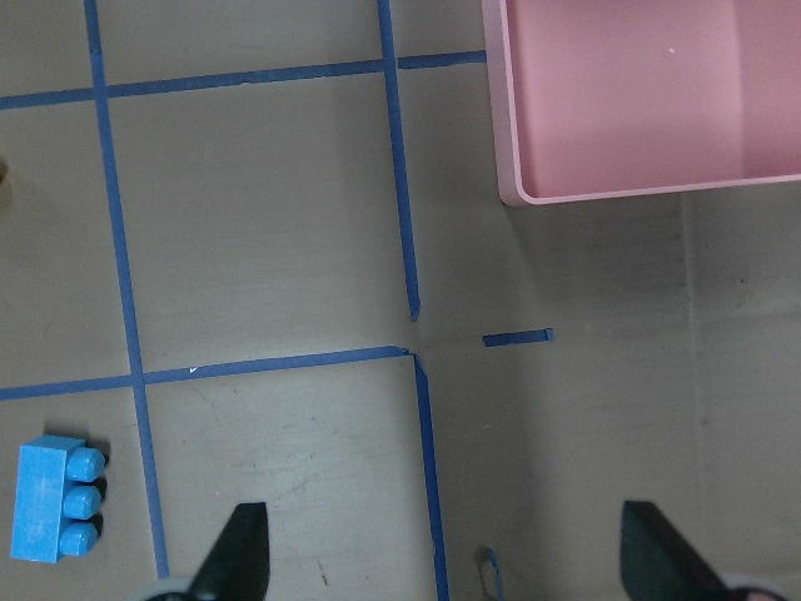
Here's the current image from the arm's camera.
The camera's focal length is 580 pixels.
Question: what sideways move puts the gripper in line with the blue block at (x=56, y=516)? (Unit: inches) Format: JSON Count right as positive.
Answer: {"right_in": -11.7}

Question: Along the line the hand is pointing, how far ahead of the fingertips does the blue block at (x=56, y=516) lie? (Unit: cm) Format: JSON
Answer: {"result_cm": 29.2}

